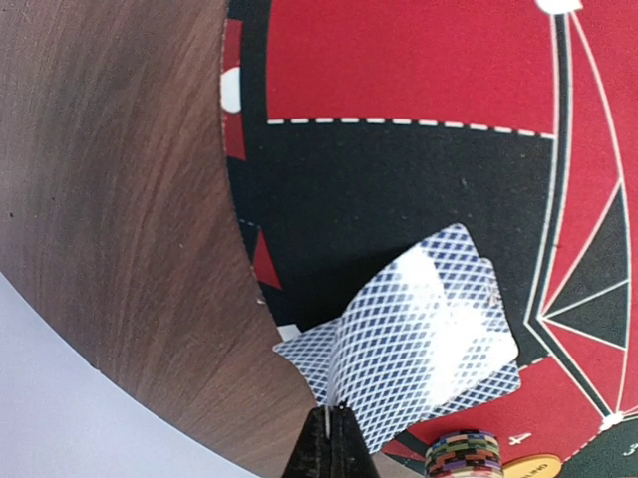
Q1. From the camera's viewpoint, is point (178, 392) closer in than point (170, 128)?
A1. no

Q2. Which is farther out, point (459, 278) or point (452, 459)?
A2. point (452, 459)

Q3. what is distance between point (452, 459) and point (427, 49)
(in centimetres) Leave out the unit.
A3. 16.3

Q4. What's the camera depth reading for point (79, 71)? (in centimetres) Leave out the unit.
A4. 10.0

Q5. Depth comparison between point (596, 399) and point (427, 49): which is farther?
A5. point (596, 399)

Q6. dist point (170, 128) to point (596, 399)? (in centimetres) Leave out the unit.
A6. 22.8

